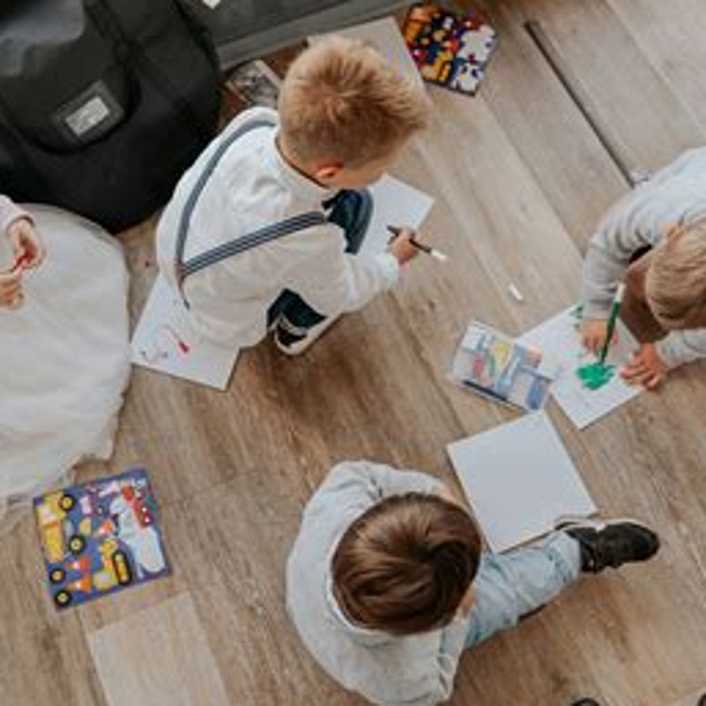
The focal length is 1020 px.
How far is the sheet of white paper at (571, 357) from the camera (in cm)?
213.7
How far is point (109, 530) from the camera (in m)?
1.983
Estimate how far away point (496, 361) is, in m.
2.111
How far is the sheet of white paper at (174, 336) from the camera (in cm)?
212.1
